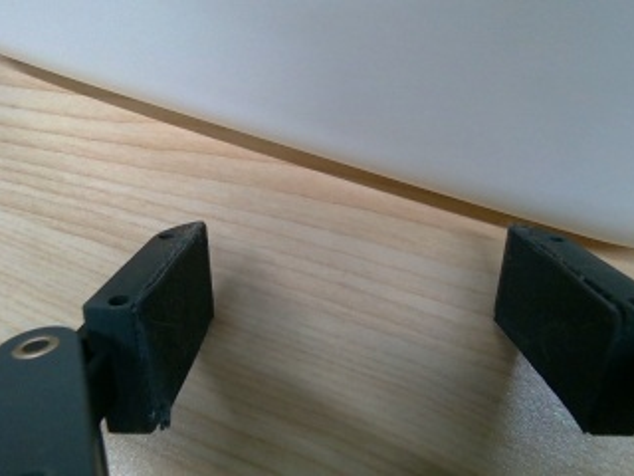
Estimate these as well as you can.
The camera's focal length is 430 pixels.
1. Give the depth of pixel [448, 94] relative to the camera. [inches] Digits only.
3.7
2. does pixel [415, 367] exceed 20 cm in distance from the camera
no
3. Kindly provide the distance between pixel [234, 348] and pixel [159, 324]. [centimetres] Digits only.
3.3
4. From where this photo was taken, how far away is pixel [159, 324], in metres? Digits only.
0.070
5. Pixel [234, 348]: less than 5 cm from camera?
no
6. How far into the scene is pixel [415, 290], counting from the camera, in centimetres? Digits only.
10.7
